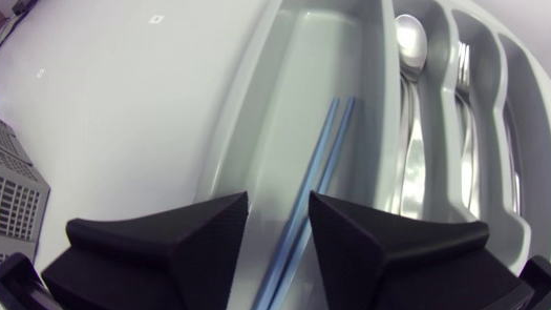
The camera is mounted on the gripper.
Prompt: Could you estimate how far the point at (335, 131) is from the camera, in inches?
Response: Around 6.6 in

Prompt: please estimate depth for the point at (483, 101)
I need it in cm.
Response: Around 15.7 cm

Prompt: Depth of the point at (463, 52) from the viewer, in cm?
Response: Around 17.1 cm

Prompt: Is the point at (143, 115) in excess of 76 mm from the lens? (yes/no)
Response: Yes

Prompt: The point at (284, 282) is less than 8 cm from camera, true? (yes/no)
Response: No

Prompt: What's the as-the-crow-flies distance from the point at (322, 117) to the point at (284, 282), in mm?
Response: Around 117 mm

